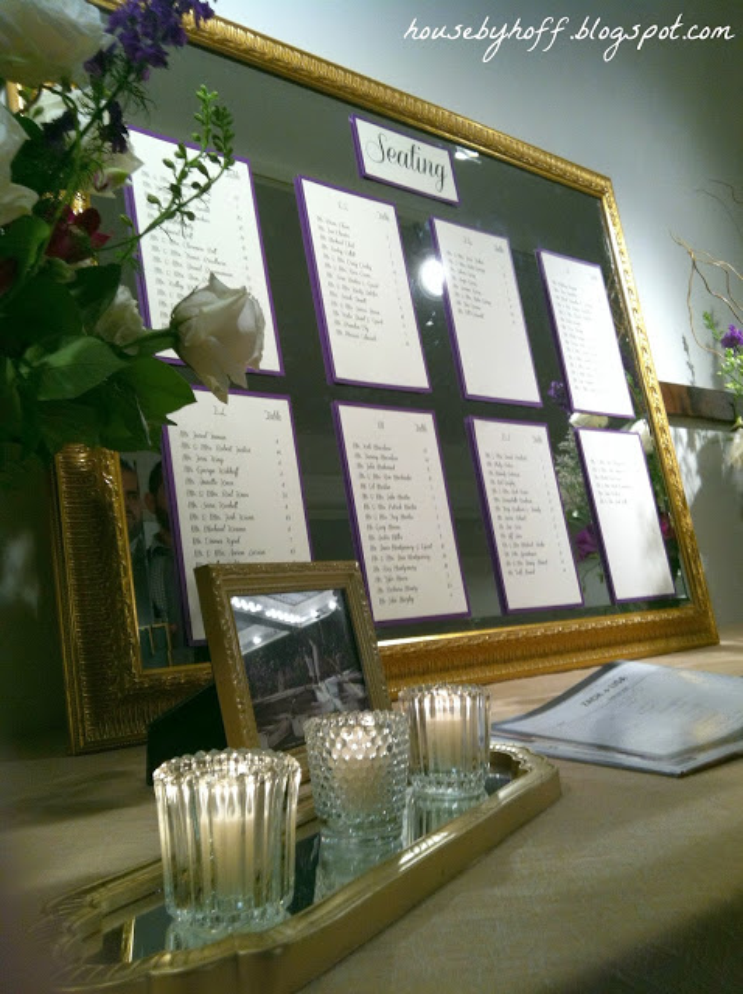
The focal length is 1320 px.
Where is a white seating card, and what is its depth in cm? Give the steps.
Position in the image: (233, 486)
Edges: (202, 639), (240, 393)
Size in pixels = √((240 − 202)² + (639 − 393)²) = 249 px
Real size ≈ 18.3 cm
Depth = focal length × real size / size in pixels = 1320 × 18.3 / 249 = 97.0 cm
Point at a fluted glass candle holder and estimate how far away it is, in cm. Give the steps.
Position in the image: (227, 836)
Edges: (224, 927), (230, 749)
Size in pixels = √((230 − 224)² + (927 − 749)²) = 178 px
Real size ≈ 7.3 cm
Depth = focal length × real size / size in pixels = 1320 × 7.3 / 178 = 54.1 cm
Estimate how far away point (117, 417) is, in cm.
70.9
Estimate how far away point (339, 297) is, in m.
1.107
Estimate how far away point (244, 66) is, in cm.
111.1
